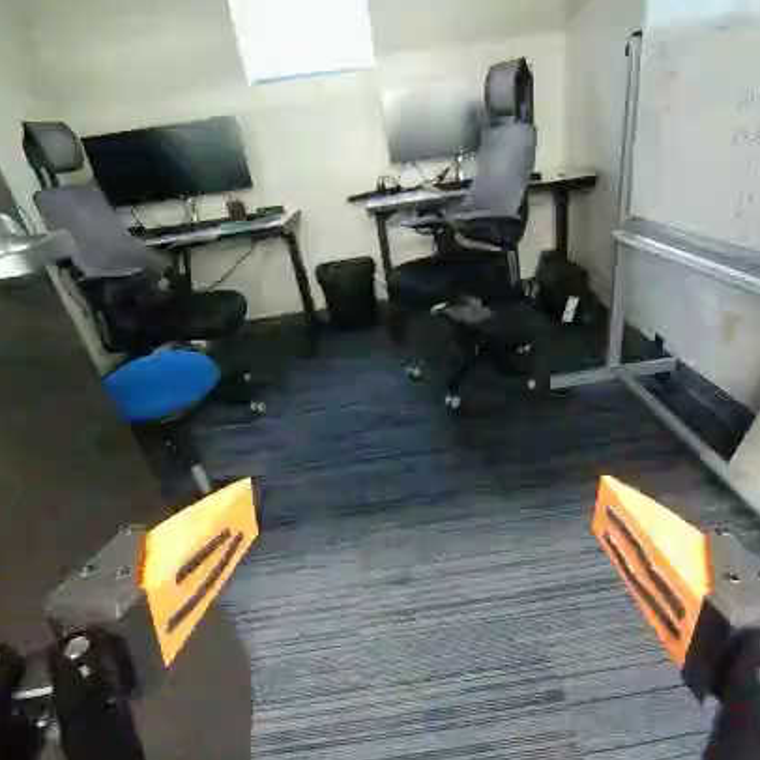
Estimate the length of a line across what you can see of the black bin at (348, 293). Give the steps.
Physical size ≈ 31.7 cm
Endpoints: (324, 295), (374, 292)
Size in pixels = √((374 − 324)² + (295 − 292)²) = 50 px
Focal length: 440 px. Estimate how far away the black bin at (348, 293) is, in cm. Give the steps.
Distance = focal length × physical size ÷ size in pixels = 440 × 31.7 ÷ 50 = 279.0 cm
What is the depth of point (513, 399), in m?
1.904
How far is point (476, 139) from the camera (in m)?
2.546
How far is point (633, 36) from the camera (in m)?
1.318
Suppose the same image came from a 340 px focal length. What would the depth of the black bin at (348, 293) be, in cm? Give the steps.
Distance = focal length × physical size ÷ size in pixels = 340 × 31.7 ÷ 50 = 215.6 cm
